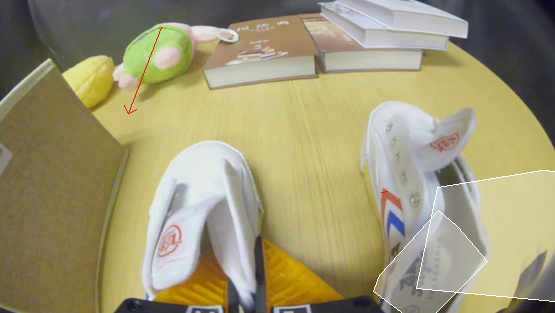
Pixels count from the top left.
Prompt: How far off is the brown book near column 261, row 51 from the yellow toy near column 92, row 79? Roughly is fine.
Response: Approx. 36 centimeters.

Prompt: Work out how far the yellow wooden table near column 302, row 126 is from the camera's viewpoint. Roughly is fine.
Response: Approx. 26 centimeters.

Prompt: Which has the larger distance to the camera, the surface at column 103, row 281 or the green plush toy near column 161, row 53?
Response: The green plush toy near column 161, row 53.

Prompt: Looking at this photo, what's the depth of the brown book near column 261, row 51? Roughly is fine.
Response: Approx. 33 centimeters.

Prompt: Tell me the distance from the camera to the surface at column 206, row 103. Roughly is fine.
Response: Approx. 32 centimeters.

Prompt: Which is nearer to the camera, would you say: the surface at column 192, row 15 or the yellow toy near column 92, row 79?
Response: The yellow toy near column 92, row 79.

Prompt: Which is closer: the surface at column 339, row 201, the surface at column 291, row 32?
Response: The surface at column 339, row 201.

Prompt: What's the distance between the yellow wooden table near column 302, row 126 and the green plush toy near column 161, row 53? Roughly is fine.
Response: Approx. 26 centimeters.

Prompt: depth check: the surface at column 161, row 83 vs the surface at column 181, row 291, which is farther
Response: The surface at column 161, row 83.

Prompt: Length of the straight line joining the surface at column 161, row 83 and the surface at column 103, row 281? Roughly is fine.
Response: Approx. 40 centimeters.

